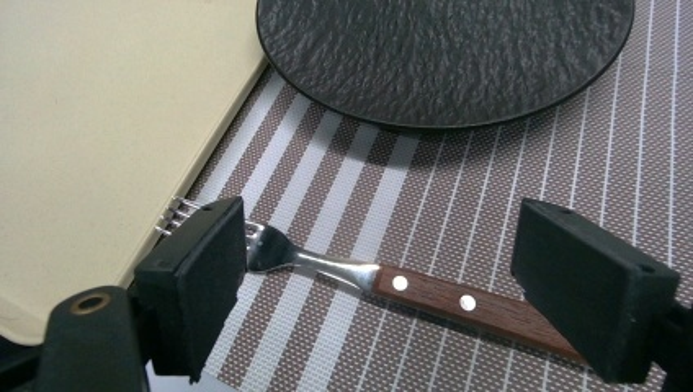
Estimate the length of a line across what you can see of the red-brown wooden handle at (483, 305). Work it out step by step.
Physical span ≈ 1.4 cm
Edge pixels: (477, 327), (488, 293)
Apparent span = √((488 − 477)² + (327 − 293)²) = 36 px
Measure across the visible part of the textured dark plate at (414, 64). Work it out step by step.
Physical span ≈ 16.6 cm
Edge pixels: (275, 65), (607, 65)
Apparent span = 607 − 275 = 332 px
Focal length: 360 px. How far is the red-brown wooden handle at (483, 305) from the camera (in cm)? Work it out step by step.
Distance from the camera = focal length × physical span / apparent span = 360 × 1.4 / 36 = 14.0 cm
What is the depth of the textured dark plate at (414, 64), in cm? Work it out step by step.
Distance from the camera = focal length × physical span / apparent span = 360 × 16.6 / 332 = 18.0 cm
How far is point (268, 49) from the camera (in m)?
0.200
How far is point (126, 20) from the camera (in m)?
0.266
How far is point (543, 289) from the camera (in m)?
0.085
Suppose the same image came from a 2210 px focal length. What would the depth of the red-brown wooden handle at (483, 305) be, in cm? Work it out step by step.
Distance from the camera = focal length × physical span / apparent span = 2210 × 1.4 / 36 = 85.9 cm
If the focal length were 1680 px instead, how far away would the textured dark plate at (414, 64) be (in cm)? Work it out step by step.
Distance from the camera = focal length × physical span / apparent span = 1680 × 16.6 / 332 = 84.0 cm
